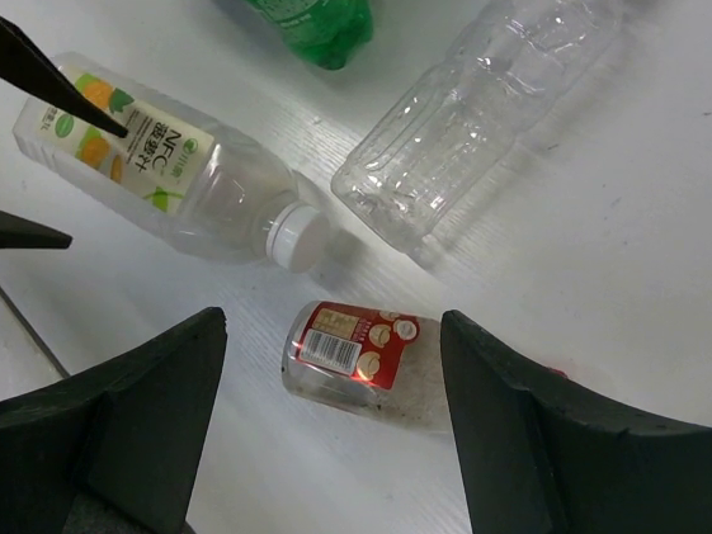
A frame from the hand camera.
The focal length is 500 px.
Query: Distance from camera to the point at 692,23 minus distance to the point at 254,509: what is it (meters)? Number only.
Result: -0.061
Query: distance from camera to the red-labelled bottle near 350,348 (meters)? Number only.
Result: 0.265
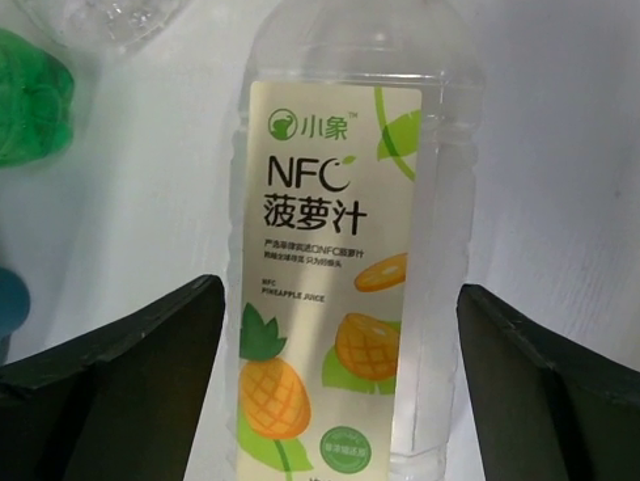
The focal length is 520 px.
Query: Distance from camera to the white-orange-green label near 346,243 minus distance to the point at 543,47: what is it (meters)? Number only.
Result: -0.050
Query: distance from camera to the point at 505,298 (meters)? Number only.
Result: 0.223
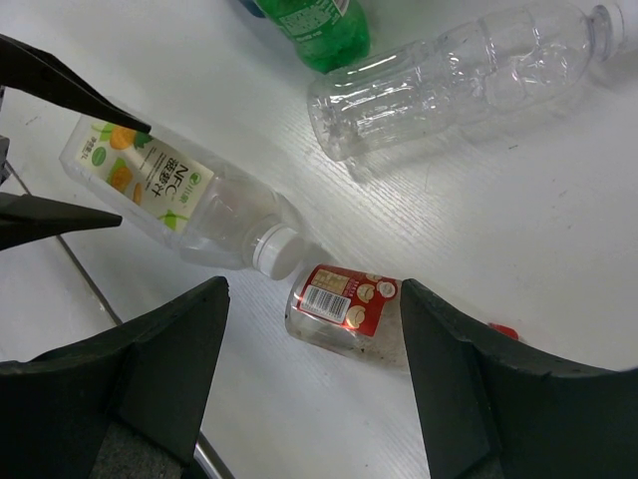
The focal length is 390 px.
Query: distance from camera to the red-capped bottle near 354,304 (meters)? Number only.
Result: 0.255
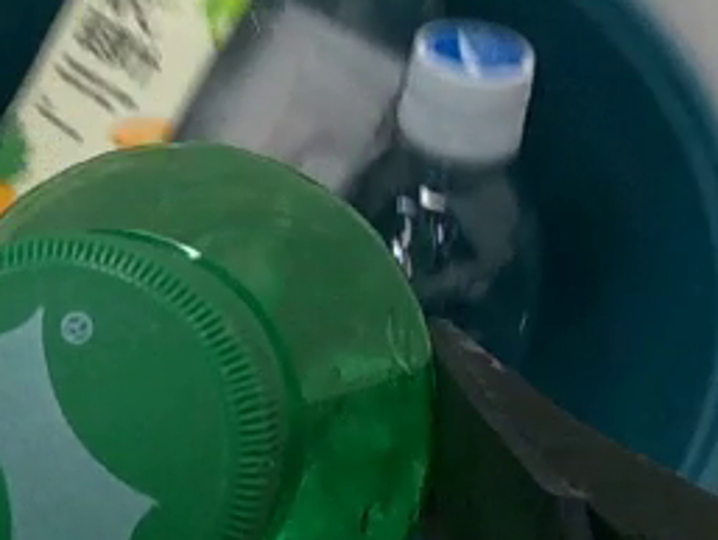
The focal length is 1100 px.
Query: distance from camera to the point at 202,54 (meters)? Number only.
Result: 0.269
